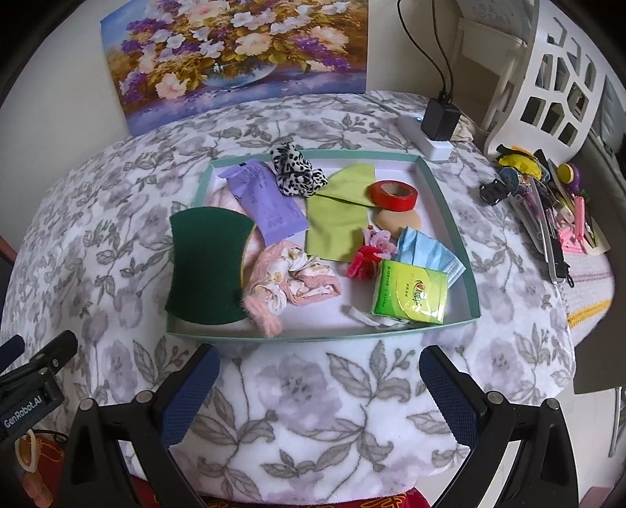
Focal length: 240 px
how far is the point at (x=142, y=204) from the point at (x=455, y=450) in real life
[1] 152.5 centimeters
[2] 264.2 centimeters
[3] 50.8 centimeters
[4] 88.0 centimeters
3
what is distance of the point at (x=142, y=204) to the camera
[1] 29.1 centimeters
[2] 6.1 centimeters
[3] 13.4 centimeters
1
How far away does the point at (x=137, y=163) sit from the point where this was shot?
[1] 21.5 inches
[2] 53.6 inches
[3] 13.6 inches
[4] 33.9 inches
3
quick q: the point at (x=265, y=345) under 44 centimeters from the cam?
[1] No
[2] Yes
2
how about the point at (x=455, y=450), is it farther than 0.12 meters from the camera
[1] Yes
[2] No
1
